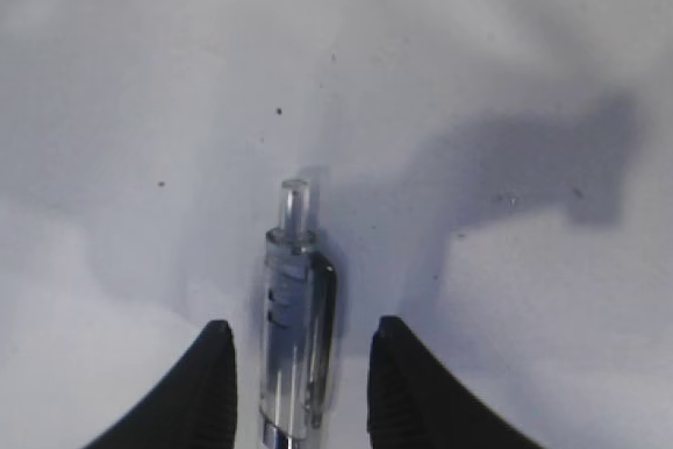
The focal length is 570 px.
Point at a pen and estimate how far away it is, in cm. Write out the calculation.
Position in the image: (299, 277)
Edge pixels: (262, 346), (330, 350)
Size in the image = sqrt((330 - 262)^2 + (350 - 346)^2) = 68 px
True size ≈ 1.5 cm
Depth = focal length * true size / size in the image = 570 * 1.5 / 68 = 12.6 cm
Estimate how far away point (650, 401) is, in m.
0.13
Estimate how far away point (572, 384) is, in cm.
13.2
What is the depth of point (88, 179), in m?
0.12
